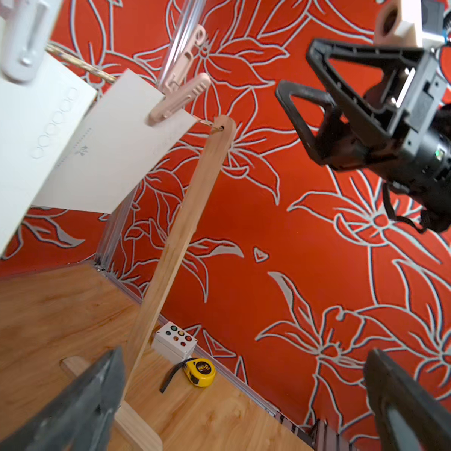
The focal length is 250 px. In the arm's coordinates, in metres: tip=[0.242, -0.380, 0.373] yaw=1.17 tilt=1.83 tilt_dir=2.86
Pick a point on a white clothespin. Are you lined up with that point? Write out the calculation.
White clothespin: pixel (29, 16)
Going straight down, the gripper lands: below the picture
Offset right in the picture ≈ -0.144 m
Offset up in the picture ≈ 0.044 m
Picture right, in the arm's axes = (cos(yaw), sin(yaw)) = (cos(1.17), sin(1.17)) = (0.390, 0.921)
Picture up, in the arm's axes = (-sin(yaw), cos(yaw)) = (-0.921, 0.390)
Move = offset right × picture right + offset up × picture up = -0.144 × (0.390, 0.921) + 0.044 × (-0.921, 0.390) = (-0.097, -0.115) m
Target = tip + move = (0.242, -0.380) + (-0.097, -0.115) = (0.145, -0.495) m
Length of the move = √((-0.097)² + (-0.115)²) = 0.150 m
Lined up (within 0.02 m)? 0.150 ≥ 0.02, so no
